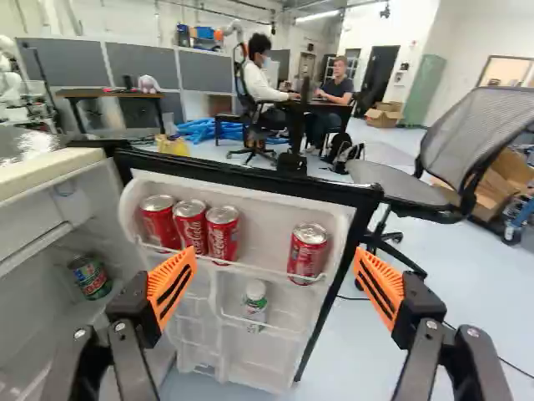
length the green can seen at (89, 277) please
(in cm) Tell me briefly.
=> About 12.1 centimetres, I think.
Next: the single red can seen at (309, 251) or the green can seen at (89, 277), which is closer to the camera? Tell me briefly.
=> The single red can.
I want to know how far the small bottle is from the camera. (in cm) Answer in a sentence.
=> The camera is 41.7 centimetres from the small bottle.
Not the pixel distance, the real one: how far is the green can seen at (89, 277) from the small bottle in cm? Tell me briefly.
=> Around 41.2 centimetres, point to point.
